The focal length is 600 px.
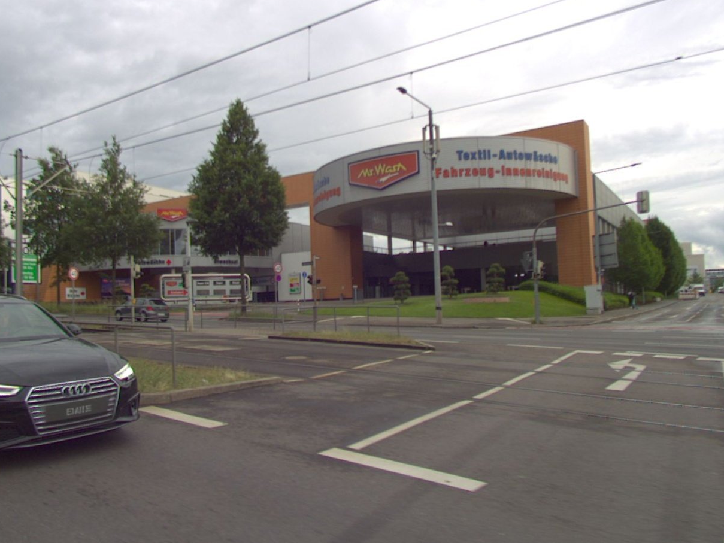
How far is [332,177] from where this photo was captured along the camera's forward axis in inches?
2525

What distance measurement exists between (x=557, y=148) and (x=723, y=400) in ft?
186

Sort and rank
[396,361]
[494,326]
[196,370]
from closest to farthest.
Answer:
[196,370], [396,361], [494,326]

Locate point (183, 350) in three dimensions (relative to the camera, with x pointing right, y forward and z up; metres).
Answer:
(-4.83, 15.72, -2.08)

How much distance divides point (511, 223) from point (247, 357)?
7138cm

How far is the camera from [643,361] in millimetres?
13913

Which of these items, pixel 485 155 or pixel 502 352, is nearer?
pixel 502 352

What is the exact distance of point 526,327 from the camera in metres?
31.2

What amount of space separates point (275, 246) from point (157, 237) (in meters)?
15.5

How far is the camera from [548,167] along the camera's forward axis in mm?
60971

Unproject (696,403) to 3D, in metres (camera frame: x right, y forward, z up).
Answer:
(4.53, 8.69, -1.75)

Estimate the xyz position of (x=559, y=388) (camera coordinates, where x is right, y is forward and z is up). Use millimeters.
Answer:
(3078, 9796, -1797)

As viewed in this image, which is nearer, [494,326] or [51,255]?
[494,326]

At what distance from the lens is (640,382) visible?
10.6 metres

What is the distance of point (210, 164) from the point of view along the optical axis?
3728cm

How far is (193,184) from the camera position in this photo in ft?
127

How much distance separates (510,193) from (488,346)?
1760 inches

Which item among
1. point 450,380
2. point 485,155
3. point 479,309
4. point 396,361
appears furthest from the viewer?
point 485,155

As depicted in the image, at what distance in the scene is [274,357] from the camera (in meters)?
14.5

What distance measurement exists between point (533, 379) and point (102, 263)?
138 ft

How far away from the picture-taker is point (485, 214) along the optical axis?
73006 mm

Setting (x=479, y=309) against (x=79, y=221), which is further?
(x=79, y=221)

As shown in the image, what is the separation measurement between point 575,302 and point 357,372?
136ft
